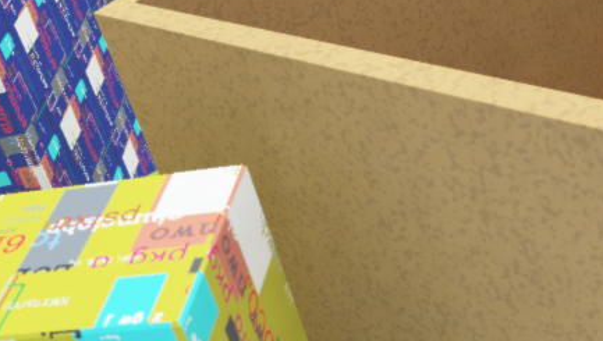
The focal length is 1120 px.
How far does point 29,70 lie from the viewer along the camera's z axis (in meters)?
0.542

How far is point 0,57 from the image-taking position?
0.514 meters

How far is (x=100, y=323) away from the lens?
0.227 metres

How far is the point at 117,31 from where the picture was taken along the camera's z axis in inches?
13.15

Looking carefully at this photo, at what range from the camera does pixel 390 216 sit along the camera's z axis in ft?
0.931

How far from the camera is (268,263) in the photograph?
0.895ft

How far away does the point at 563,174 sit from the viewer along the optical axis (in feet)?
0.752

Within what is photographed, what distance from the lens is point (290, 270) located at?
340 mm
